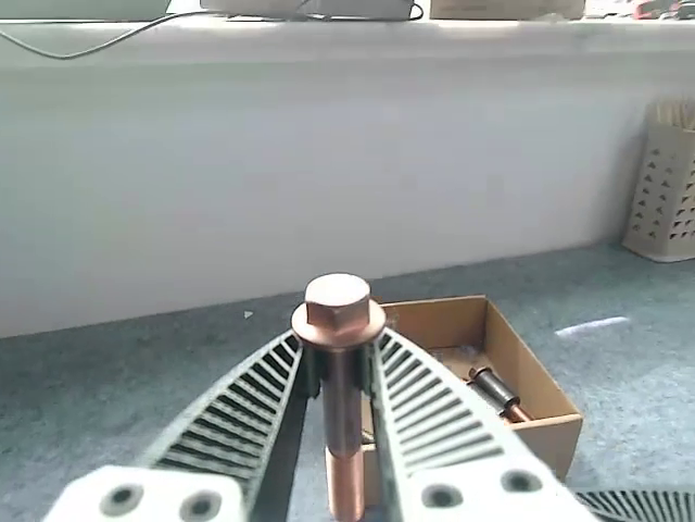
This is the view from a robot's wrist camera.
- Find the depth of the perforated beige container at pixel <665, 179>.
- 57.6 centimetres from the camera.
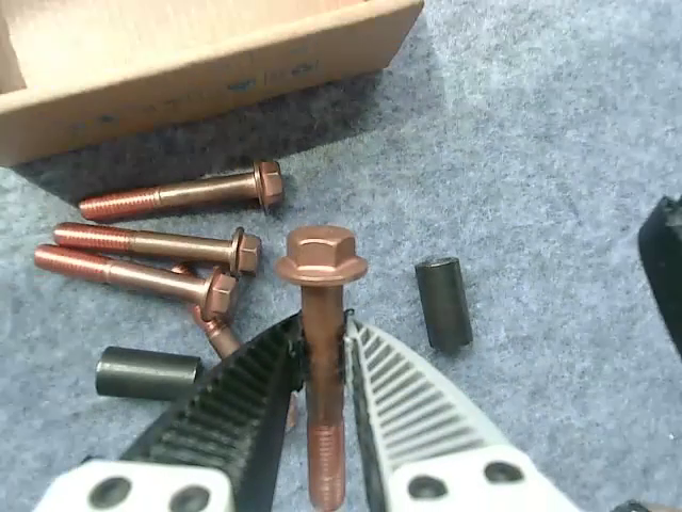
- Find the depth of the surface at <198, 165>.
- 18.9 centimetres from the camera.
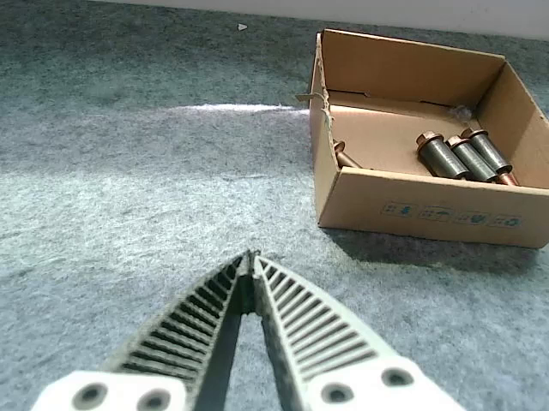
- Find the depth of the box at pixel <429, 210>.
- 22.3 centimetres from the camera.
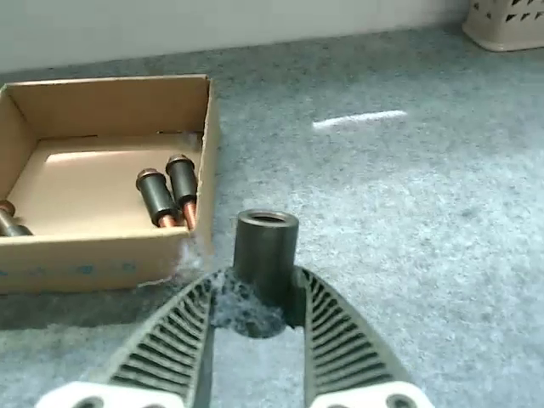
- Find the depth of the box at pixel <86, 254>.
- 19.8 centimetres from the camera.
